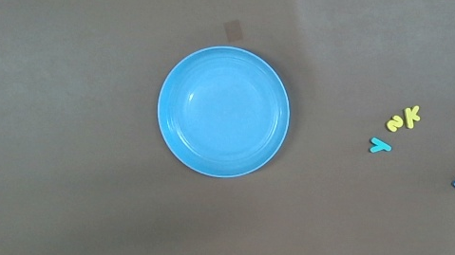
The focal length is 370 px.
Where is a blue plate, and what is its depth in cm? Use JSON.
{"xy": [223, 111], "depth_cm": 57.2}
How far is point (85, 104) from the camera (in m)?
0.571
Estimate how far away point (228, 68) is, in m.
0.561
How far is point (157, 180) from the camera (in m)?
0.591
